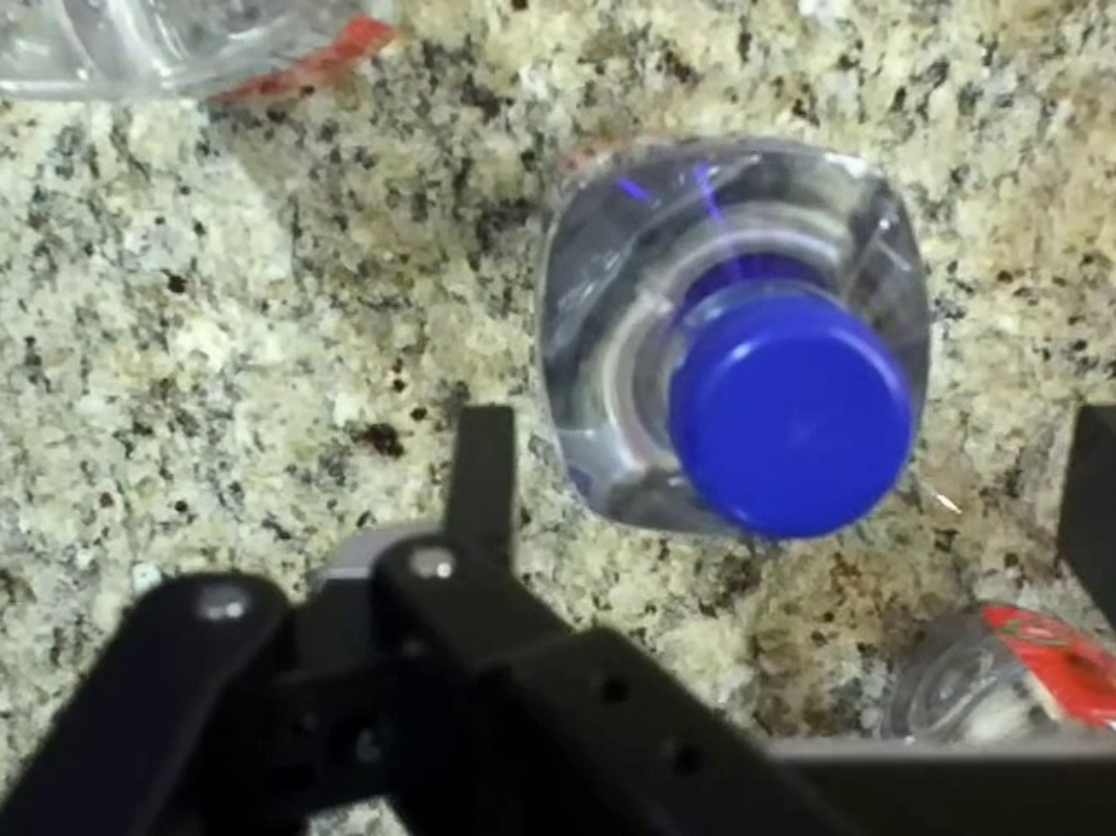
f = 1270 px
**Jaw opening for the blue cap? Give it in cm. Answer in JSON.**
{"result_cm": 2.8}

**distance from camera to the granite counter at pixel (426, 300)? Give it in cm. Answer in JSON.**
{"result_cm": 33.5}

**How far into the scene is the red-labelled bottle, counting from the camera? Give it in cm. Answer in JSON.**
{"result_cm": 30.0}

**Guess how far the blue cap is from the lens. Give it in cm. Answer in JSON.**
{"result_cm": 15.3}

